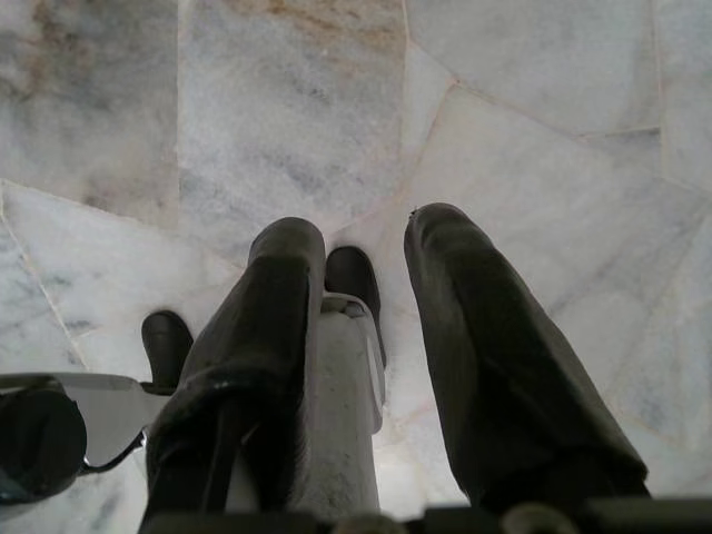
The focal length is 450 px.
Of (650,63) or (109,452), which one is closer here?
(109,452)

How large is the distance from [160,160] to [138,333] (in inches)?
9.89

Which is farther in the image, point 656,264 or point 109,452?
point 656,264

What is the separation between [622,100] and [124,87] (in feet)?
2.217

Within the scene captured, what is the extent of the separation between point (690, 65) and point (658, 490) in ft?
1.931

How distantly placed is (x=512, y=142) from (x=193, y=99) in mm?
437

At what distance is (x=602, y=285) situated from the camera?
2.035 feet

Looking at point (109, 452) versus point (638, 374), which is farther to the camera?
point (638, 374)

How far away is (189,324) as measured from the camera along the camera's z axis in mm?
649

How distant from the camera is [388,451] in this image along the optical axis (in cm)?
65.1

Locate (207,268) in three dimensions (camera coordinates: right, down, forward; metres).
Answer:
(-0.211, 0.010, 0.639)

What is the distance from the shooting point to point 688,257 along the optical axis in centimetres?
61.2

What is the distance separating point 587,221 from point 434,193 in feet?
0.702

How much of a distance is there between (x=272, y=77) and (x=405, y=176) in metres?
0.224

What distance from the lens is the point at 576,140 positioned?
602mm

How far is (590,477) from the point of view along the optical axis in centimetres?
8.0

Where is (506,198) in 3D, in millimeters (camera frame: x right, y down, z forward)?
(204, -85, 610)

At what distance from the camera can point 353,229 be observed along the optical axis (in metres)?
0.621

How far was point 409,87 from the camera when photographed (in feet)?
1.961

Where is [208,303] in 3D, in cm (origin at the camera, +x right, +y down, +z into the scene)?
(-21.1, 5.9, 64.4)

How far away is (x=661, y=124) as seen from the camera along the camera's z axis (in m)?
0.598
